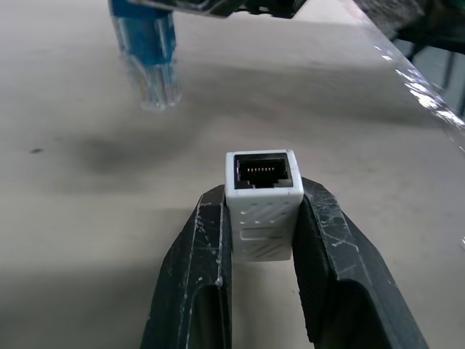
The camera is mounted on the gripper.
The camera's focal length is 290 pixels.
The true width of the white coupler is 19mm.
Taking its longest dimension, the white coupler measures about 35mm.
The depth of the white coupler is 77mm.
